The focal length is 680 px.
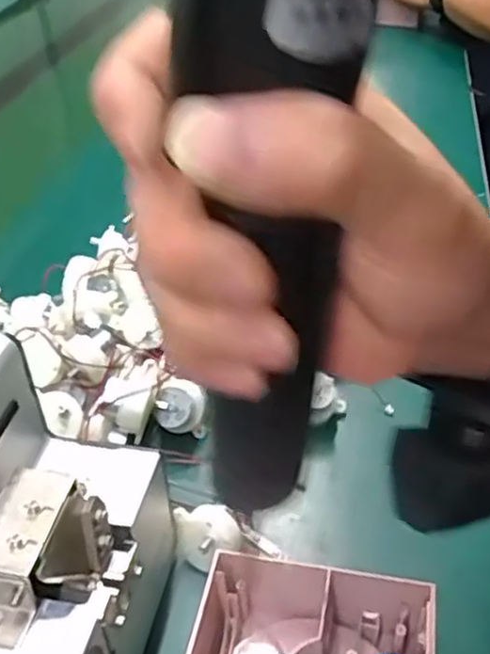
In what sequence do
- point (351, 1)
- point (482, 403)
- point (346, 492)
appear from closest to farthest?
point (351, 1) → point (482, 403) → point (346, 492)

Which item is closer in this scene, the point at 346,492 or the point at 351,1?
the point at 351,1

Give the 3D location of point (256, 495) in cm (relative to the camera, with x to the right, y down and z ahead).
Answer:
(0.4, 5.4, 22.7)

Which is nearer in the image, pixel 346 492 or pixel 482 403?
pixel 482 403

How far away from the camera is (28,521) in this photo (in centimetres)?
27.7

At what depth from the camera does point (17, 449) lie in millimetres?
330

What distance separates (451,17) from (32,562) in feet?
3.105

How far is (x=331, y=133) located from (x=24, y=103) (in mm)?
678

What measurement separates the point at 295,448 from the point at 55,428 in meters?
0.207

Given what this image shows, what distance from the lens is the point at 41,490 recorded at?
28.8 centimetres

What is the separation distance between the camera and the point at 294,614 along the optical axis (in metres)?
0.343

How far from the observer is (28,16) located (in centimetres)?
132.6

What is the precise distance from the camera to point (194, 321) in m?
0.165

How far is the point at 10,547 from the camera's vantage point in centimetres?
26.9

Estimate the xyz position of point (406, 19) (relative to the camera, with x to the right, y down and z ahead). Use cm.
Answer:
(26.7, -50.7, 106.2)

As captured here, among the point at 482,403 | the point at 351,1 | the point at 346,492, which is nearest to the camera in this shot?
the point at 351,1

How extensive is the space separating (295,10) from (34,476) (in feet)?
0.752

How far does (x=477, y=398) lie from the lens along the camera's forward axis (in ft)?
0.720

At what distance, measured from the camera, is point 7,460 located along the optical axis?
0.326 m

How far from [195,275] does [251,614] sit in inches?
9.43

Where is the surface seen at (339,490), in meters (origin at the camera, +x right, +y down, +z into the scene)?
(0.053, 0.089, 0.383)

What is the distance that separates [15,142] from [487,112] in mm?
699
